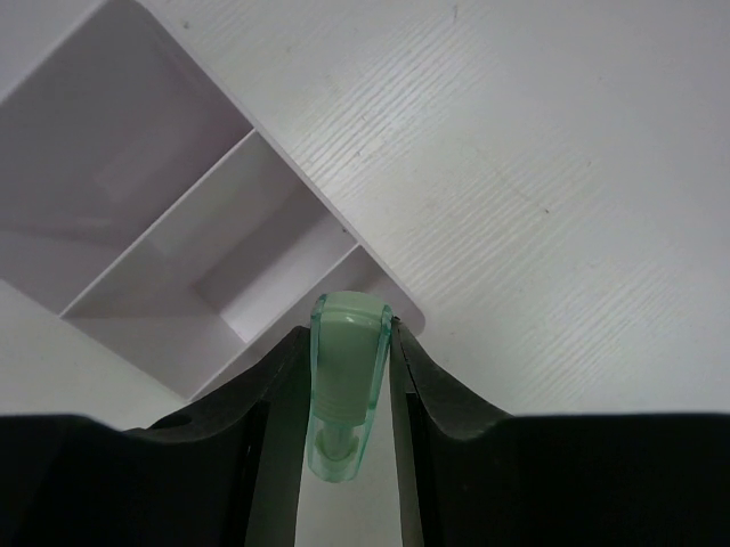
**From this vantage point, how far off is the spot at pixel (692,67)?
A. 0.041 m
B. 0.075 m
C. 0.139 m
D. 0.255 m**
D

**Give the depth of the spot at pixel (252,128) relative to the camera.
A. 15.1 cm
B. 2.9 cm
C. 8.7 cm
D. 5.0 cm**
A

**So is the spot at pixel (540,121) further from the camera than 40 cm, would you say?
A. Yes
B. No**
B

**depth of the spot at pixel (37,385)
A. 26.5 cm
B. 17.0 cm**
A

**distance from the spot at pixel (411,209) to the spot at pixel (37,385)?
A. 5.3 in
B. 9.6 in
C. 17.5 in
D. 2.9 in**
B

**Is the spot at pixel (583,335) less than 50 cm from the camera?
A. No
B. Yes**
B

